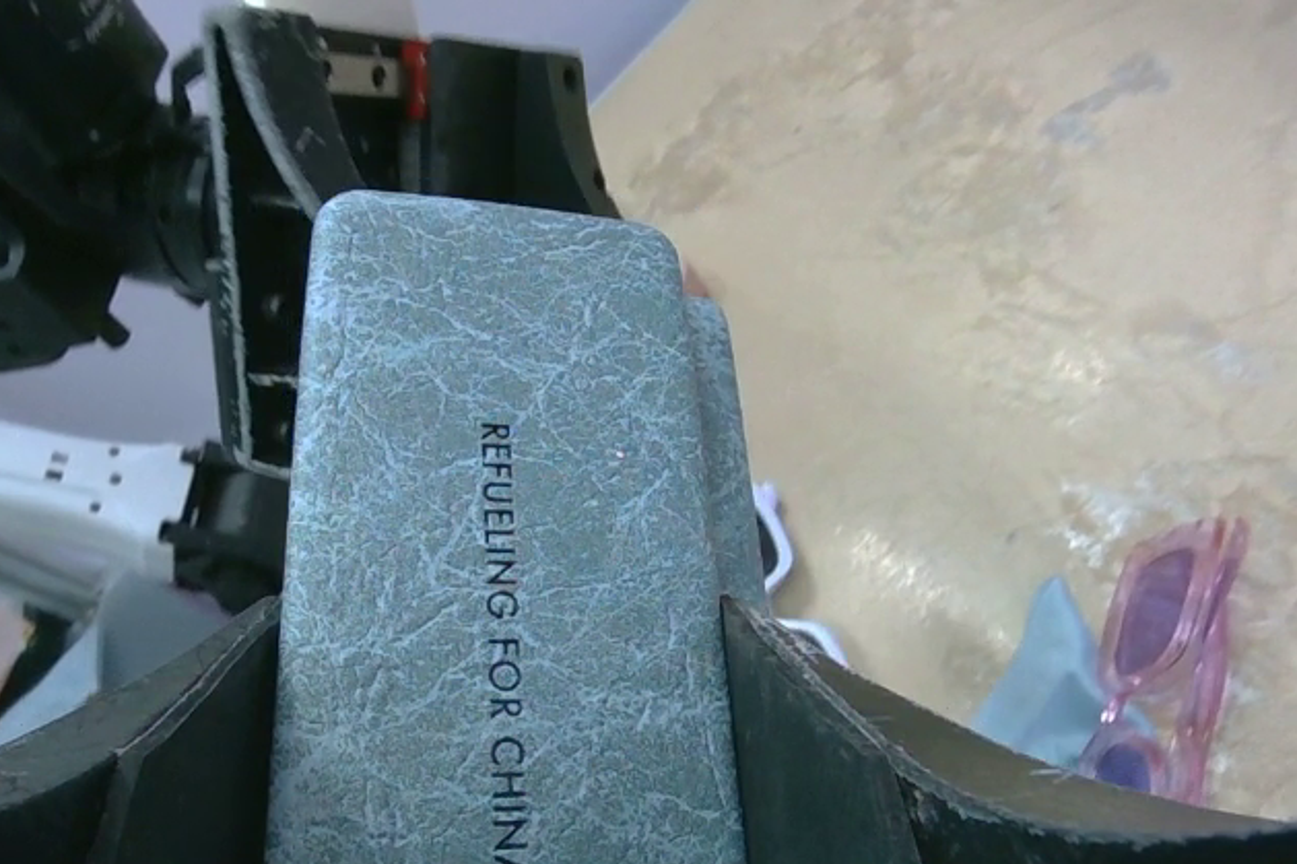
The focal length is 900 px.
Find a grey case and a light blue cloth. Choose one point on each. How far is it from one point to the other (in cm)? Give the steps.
Grey case: at (510, 834), depth: about 11.8 cm
Light blue cloth: at (1038, 716), depth: about 33.6 cm
Offset across the image: about 20.1 cm
Depth offset = 33.6 - 11.8 = 21.8 cm
Distance = sqrt(offset across the image^2 + depth offset^2) = sqrt(20.1^2 + 21.8^2) = 29.7 cm
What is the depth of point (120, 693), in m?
0.099
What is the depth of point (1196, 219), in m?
0.388
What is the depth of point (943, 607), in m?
0.379
